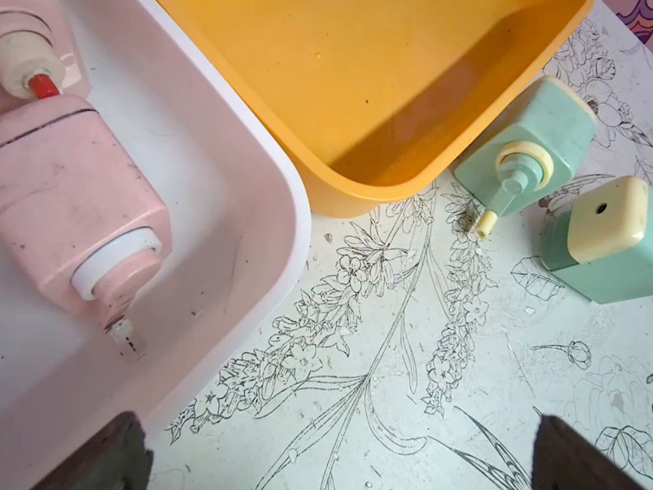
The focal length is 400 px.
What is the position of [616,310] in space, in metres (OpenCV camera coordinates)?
(0.240, 0.050, 0.324)

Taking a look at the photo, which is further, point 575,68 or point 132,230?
point 575,68

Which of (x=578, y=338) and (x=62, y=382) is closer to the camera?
(x=62, y=382)

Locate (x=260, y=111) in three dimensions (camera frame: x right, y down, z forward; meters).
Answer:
(-0.033, -0.064, 0.198)

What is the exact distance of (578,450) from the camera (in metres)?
0.082

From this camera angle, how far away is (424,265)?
11.12 inches

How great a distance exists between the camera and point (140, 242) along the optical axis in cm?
16.3

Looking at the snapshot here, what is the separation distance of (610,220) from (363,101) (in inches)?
7.48

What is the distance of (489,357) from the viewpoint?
27.7cm

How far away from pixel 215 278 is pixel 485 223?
19.0 cm

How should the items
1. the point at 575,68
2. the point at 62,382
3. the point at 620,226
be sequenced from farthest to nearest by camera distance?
the point at 575,68
the point at 620,226
the point at 62,382

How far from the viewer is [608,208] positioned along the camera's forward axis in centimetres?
26.3

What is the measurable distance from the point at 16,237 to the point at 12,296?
0.078 m

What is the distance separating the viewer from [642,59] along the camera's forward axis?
17.58 inches

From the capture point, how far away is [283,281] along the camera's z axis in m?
0.176

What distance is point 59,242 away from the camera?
14.9 cm

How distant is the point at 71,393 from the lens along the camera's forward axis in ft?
0.665

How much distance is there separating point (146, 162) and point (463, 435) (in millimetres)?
252

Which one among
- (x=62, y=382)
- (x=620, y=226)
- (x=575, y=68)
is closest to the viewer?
(x=62, y=382)

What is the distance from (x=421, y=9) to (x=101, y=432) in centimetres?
37.8

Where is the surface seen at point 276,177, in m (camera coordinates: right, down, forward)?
(-0.025, -0.032, 0.196)

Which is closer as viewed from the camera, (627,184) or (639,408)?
(627,184)

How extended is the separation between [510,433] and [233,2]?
34.6 centimetres
